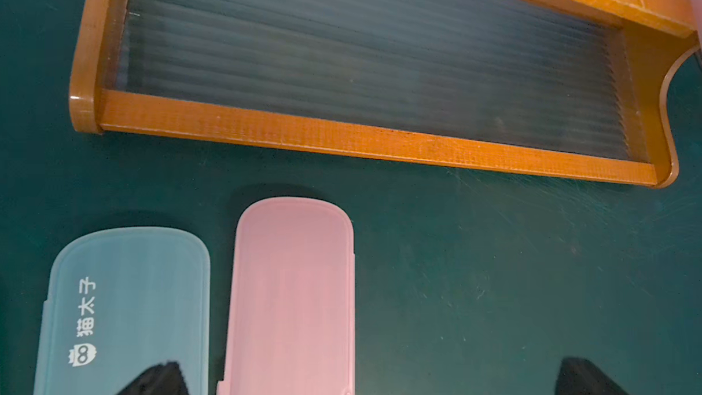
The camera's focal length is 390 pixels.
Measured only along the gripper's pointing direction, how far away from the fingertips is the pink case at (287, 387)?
Around 7.4 centimetres
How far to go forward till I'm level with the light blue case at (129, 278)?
Around 8.7 centimetres
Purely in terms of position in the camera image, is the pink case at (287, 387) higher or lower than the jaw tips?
Lower
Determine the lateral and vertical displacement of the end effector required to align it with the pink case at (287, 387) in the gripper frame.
Left by 4.7 centimetres, down by 12.2 centimetres
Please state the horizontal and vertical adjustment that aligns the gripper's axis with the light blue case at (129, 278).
Left by 12.4 centimetres, down by 5.9 centimetres
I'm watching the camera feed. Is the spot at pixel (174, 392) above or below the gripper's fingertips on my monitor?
Below
